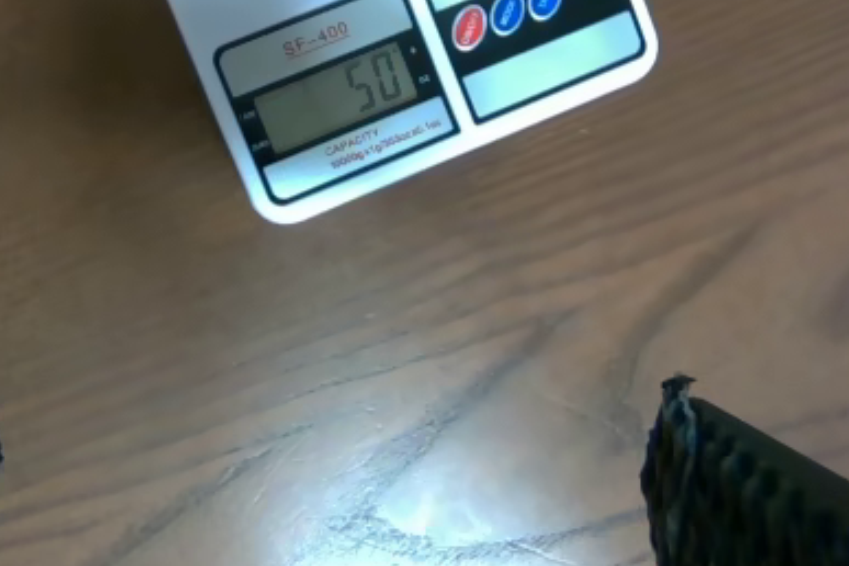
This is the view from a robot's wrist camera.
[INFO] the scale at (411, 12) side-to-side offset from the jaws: 29 mm to the right
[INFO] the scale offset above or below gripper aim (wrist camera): 20 mm up
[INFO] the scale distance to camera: 236 mm
